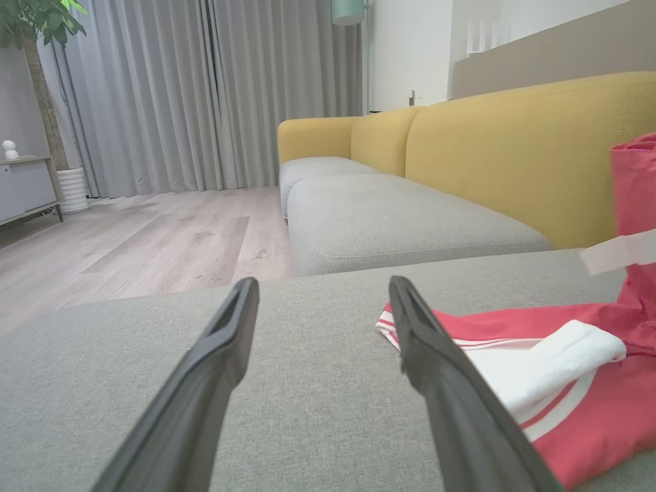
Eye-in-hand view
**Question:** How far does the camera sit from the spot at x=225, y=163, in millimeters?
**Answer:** About 3539 mm.

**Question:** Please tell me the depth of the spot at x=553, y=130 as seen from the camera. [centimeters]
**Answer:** That's 79.0 cm.

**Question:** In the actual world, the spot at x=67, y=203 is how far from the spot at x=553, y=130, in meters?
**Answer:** approx 3.257 m

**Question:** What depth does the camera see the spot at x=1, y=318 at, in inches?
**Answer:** It's about 44.3 in away.

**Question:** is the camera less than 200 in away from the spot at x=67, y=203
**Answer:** Yes.

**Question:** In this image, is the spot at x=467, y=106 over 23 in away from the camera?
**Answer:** Yes.

